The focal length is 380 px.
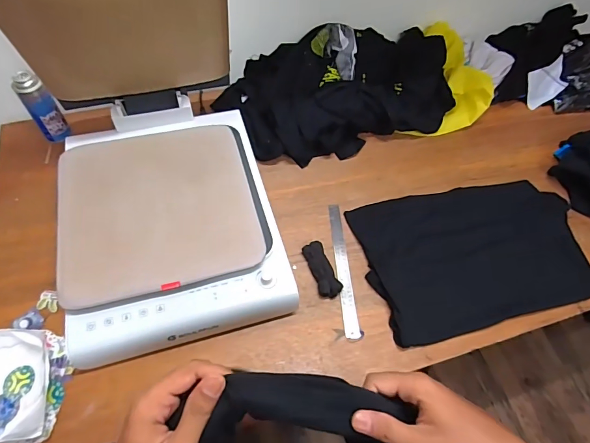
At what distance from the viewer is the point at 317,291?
32.63 inches

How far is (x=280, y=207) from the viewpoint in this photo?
95.0 centimetres

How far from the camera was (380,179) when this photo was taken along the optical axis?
39.10 inches

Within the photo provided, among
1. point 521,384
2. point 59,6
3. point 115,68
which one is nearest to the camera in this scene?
point 59,6

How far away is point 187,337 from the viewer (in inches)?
28.45

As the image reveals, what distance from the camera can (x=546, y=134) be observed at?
1.107 m

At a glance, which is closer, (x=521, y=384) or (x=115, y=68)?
(x=115, y=68)

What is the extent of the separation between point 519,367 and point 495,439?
1.463m

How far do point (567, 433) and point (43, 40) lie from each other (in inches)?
78.42

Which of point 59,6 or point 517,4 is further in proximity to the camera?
point 517,4

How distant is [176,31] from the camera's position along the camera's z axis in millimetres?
785

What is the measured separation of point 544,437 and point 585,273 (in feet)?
2.998

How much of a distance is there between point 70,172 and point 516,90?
1.241 meters

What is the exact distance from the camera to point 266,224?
2.648 ft

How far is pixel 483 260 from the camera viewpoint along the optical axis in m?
0.861

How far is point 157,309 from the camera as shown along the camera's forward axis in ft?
2.343

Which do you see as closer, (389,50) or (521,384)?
(389,50)

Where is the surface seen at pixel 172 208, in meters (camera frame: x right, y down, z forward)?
(-0.257, -0.027, 0.803)

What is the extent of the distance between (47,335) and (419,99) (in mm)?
1048

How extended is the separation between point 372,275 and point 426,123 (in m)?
0.491

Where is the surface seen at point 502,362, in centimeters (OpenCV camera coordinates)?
(82.7, 56.2, 152.2)

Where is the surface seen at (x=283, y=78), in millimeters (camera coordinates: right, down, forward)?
(-30, -379, 1011)

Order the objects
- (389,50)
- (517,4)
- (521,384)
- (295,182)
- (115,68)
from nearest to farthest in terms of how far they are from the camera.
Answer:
(115,68) → (295,182) → (389,50) → (517,4) → (521,384)
